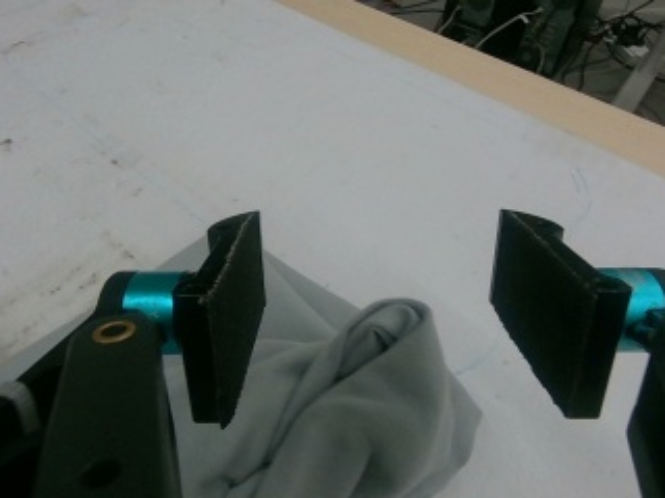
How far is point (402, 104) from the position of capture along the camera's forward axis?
305 mm

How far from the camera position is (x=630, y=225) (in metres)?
0.242

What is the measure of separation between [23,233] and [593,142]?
346 millimetres

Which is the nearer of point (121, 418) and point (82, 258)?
point (121, 418)

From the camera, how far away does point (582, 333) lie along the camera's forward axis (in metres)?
0.075

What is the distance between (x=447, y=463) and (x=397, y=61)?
0.280 meters

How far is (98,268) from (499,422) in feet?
0.635

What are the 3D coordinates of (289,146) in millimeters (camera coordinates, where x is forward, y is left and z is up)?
(277, 26, 63)

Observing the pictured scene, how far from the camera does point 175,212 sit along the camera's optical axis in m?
0.241

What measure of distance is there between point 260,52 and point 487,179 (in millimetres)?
201

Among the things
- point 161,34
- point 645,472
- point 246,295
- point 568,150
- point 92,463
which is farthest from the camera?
point 161,34

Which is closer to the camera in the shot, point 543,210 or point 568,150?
point 543,210

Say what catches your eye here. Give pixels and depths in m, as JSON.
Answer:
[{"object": "cloth", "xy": [350, 405], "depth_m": 0.159}]

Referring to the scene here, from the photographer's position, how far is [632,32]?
62.41 inches

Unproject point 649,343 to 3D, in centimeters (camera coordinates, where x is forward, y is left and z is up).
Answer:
(7.6, -5.4, -1.6)

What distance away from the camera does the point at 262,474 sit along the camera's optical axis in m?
0.160

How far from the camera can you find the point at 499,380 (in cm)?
18.8

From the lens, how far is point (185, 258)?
221mm
